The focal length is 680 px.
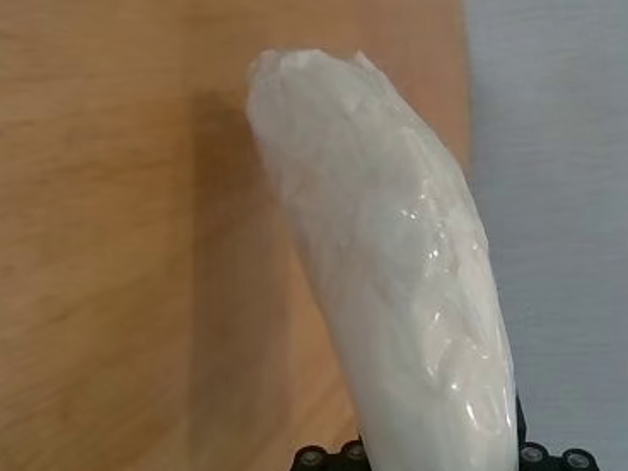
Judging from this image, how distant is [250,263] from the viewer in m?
0.20

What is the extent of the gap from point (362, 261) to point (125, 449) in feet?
0.22

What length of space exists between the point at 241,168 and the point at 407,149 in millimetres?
70

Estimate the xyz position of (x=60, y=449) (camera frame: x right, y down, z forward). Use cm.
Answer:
(-5.0, 4.2, 14.0)

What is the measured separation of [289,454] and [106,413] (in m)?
0.08

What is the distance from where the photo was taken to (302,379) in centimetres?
22.3

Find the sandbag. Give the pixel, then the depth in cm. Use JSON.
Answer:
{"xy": [395, 290], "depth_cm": 14.0}

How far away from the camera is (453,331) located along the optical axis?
13.8 cm

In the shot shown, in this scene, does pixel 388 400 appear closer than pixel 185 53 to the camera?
Yes

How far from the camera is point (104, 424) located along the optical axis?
15.0 cm

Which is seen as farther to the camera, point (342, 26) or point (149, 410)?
point (342, 26)

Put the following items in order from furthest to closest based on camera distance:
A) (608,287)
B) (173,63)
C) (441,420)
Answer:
(608,287)
(173,63)
(441,420)

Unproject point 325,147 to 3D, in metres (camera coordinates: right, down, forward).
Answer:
(0.003, -0.020, 0.156)

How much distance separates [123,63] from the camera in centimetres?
16.8

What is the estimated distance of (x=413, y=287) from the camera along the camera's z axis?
0.457 ft

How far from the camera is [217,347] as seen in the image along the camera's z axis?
0.19 metres

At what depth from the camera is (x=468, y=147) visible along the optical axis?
44.3cm

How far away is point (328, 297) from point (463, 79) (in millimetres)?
346
